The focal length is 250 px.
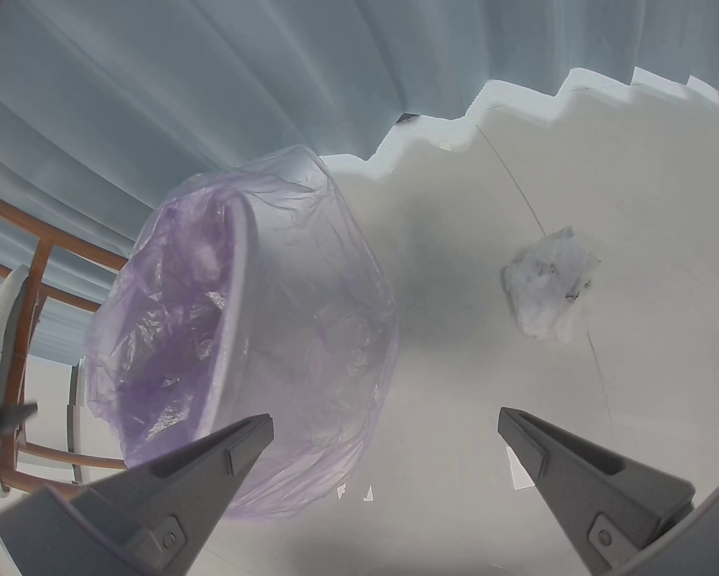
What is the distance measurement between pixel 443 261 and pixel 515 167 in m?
0.203

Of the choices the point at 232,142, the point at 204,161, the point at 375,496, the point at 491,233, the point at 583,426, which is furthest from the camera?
the point at 204,161

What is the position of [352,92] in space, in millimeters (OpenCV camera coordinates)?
(-18, -308, 329)

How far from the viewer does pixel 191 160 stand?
43.6 centimetres

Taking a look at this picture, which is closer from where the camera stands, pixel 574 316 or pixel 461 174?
pixel 574 316

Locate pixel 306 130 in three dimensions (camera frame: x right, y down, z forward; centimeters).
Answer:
(-11.0, -31.2, 44.2)

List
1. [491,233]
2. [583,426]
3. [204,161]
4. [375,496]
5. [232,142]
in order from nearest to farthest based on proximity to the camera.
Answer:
1. [583,426]
2. [375,496]
3. [491,233]
4. [232,142]
5. [204,161]

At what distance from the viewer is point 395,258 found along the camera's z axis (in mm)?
360

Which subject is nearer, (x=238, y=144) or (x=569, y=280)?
(x=569, y=280)

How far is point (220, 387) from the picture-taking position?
83 mm

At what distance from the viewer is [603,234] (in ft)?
0.745

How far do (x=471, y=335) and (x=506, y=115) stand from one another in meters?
0.424

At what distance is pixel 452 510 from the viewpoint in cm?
20.4

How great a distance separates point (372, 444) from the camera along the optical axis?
280 millimetres

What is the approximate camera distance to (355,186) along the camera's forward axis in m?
0.454

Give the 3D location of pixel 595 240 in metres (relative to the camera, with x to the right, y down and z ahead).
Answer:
(0.304, -0.066, 0.231)

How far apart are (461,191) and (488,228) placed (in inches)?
3.24

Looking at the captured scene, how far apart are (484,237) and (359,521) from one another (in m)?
0.419

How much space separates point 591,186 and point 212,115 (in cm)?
60.0

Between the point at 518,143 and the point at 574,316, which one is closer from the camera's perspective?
the point at 574,316

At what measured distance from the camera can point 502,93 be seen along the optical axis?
389 mm

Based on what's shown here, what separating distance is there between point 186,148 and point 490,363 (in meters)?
0.658

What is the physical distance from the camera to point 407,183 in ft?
1.323
